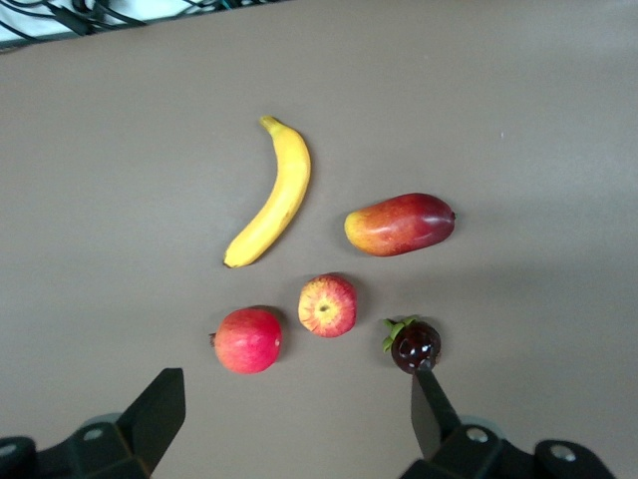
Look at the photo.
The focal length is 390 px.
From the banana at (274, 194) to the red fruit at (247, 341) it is one hundred seventy-two millimetres.
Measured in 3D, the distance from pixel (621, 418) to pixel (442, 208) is three hundred thirty-nine millimetres.
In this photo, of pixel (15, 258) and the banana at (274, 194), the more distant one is pixel (15, 258).
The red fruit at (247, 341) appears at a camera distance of four hundred thirty-seven millimetres.
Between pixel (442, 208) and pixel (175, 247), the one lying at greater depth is pixel (175, 247).
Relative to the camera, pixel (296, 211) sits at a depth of four hundred sixty-eight millimetres.
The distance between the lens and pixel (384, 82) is four hundred sixty millimetres.
